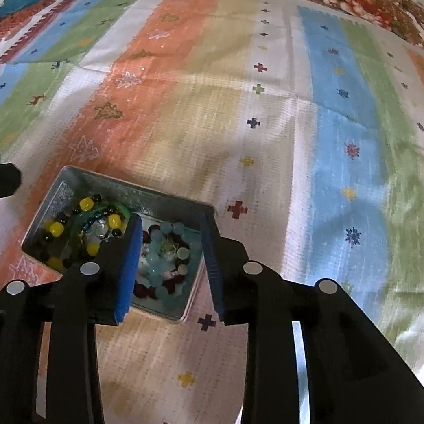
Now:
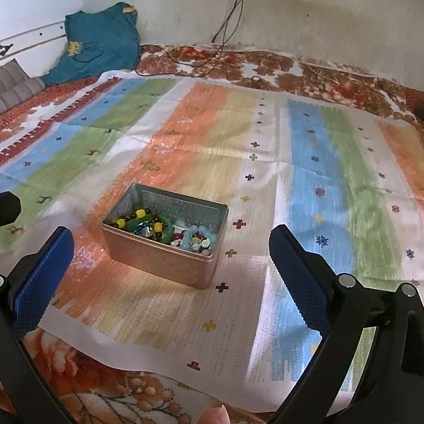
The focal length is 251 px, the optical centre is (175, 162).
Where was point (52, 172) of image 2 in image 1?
out of view
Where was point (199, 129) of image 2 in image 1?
[180, 46]
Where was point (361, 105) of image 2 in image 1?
[387, 24]
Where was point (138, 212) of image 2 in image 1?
[84, 202]
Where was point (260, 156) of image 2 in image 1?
[268, 88]
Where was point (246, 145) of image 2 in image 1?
[247, 68]
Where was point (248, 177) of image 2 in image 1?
[251, 123]
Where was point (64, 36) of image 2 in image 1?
out of view
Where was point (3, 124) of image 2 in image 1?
out of view
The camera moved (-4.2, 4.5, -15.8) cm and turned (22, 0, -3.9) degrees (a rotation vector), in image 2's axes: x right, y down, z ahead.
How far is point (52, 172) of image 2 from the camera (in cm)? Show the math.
Same point in image 1: out of view, so can't triangulate
Depth ≈ 46.7 cm
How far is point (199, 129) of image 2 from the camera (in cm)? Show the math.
Same point in image 1: (180, 46)
Lens distortion: too large to triangulate
Depth ≈ 59.6 cm
